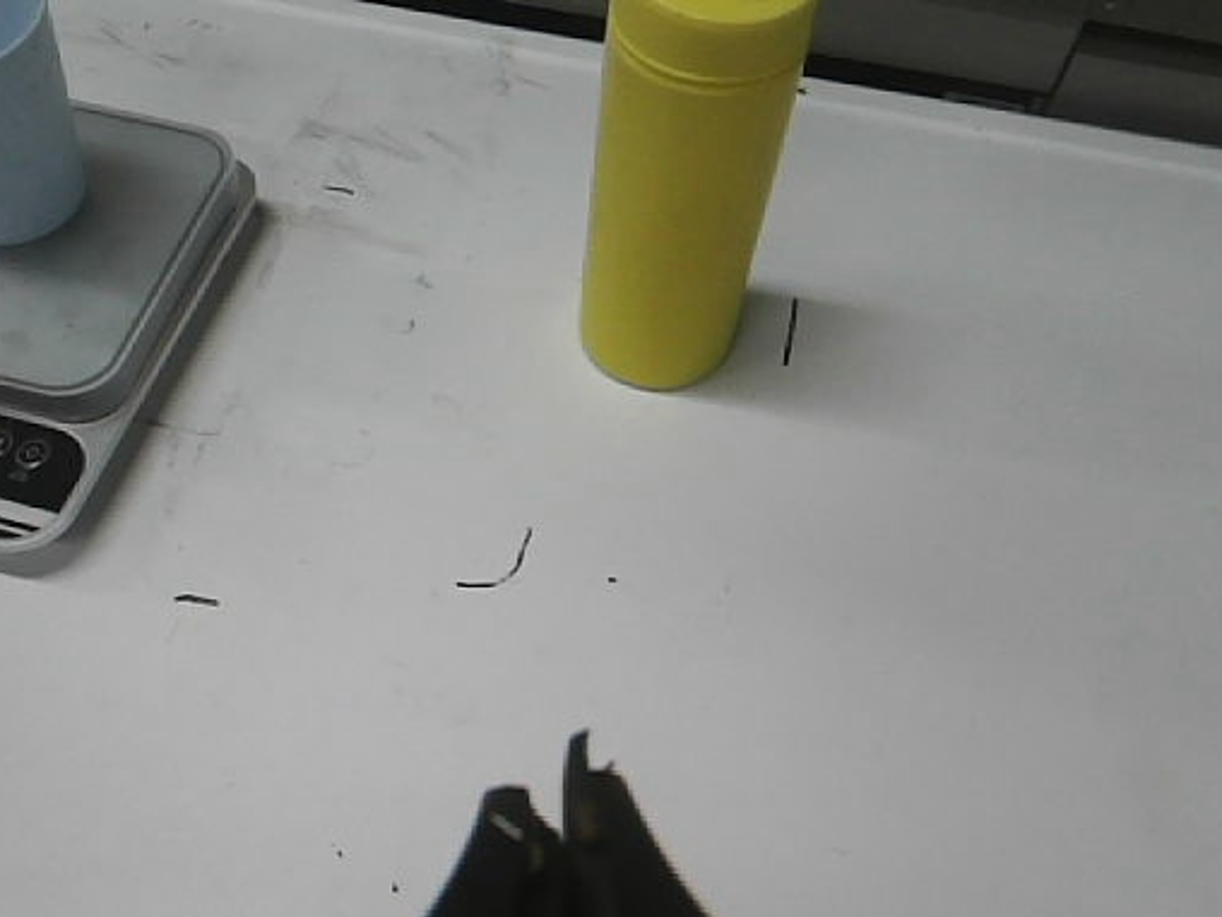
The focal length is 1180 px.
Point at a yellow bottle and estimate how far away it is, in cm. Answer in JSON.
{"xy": [701, 73], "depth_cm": 34.5}
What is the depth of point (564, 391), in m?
0.477
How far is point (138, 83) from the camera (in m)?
0.565
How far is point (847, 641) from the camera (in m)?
0.422
